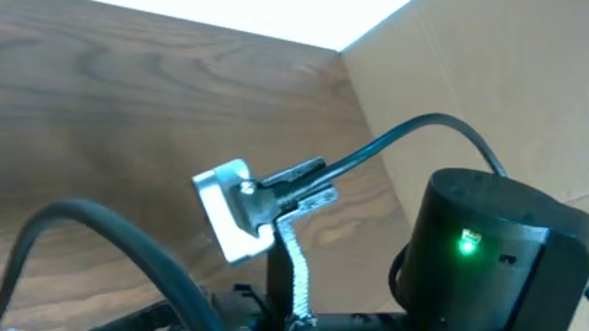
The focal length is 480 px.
> Nearer to camera: the point at column 586, row 63, or the point at column 376, row 252?
point at column 586, row 63
> Nearer to camera: the point at column 356, row 244, or the point at column 541, row 206?
point at column 541, row 206
> Nearer to camera: the point at column 111, row 54, or the point at column 209, row 37?
point at column 111, row 54
> Using depth, how far is the point at column 586, row 63 from the point at column 356, row 244? I need it in inches. Roughly is fine. Just the number.
16
> Camera-to-point at column 534, row 155 range? I need it in inches. Roughly is fine. Just the number.
28
> Taking depth into account, what's the distance between the point at column 209, row 37 and the point at column 111, row 54? I need it in inches. Roughly is fine. Just the number.
7
